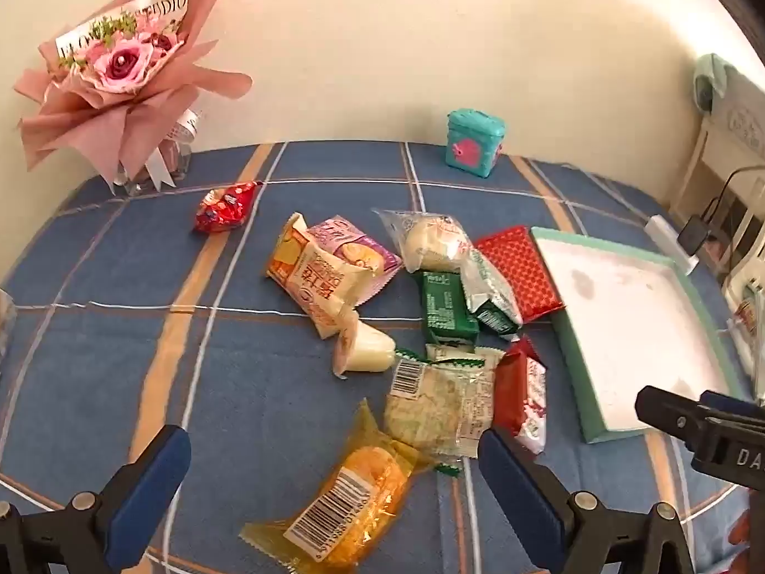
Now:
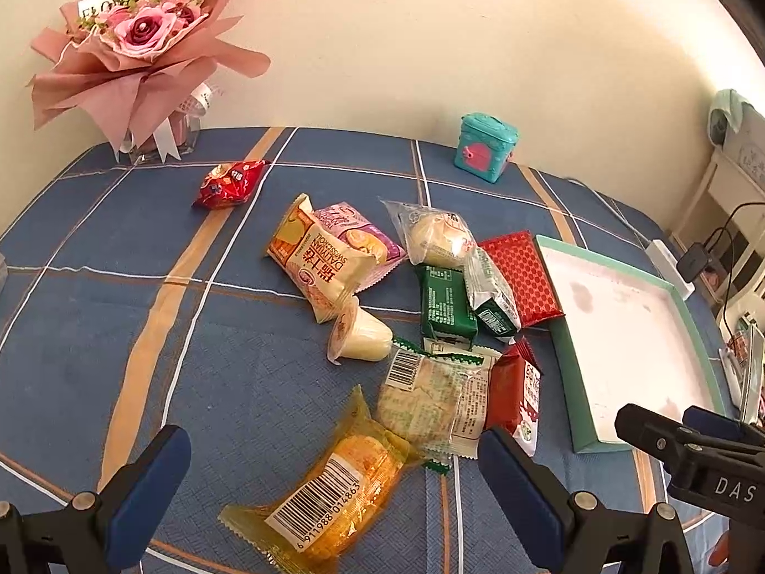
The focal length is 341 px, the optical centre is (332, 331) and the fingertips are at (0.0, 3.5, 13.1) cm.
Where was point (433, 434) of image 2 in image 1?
[440, 439]
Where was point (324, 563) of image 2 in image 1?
[343, 571]
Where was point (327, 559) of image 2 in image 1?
[346, 567]
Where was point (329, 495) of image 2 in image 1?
[341, 507]
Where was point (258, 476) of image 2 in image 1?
[274, 493]
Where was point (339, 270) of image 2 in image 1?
[337, 286]
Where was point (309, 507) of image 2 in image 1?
[323, 520]
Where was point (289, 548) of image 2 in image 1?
[308, 559]
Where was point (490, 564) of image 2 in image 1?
[505, 560]
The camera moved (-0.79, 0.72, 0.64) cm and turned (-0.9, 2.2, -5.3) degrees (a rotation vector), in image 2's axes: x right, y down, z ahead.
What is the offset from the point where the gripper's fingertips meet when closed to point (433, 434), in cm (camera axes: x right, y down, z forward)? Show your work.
Match in image 1: (440, 439)
Lens distortion: small
Corrected for the turn = (440, 439) rotated by (0.9, -2.2, 5.3) degrees = (415, 441)
Shift in x = 415 − 433 = -18 px
Pixels from centre = 415 − 332 = 83 px
Depth = (focal length × move right − pixels from centre × move ahead) ÷ shift = (341 × (-0.79) − 83 × 0.64) ÷ (-18) = (-269.39 − 53.12) ÷ (-18) = -322.51 ÷ (-18) = 17.9 cm
Right of the camera ≈ 5.7 cm
Down from the camera ≈ 5.8 cm
From the fingertips = (right, down, depth) − fingertips = (5.7, 5.8, 17.9) − (0.0, 3.5, 13.1) = (5.7, 2.3, 4.8) cm
If I closed now, would that point be between the fingertips? no
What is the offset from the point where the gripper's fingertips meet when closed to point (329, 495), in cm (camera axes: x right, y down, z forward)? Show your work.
Match in image 1: (341, 507)
Lens distortion: noticeable, but triangulation still works here
Corrected for the turn = (341, 507) rotated by (0.9, -2.2, 5.3) degrees = (312, 500)
Shift in x = 312 − 329 = -17 px
Pixels from centre = 312 − 332 = -20 px
Depth = (focal length × move right − pixels from centre × move ahead) ÷ shift = (341 × (-0.79) − (-20) × 0.64) ÷ (-17) = (-269.39 − (-12.8)) ÷ (-17) = -256.59 ÷ (-17) = 15.1 cm
Right of the camera ≈ -0.1 cm
Down from the camera ≈ 7.9 cm
From the fingertips = (right, down, depth) − fingertips = (-0.1, 7.9, 15.1) − (0.0, 3.5, 13.1) = (-0.1, 4.4, 2.0) cm
If I closed now, would that point be between the fingertips? no
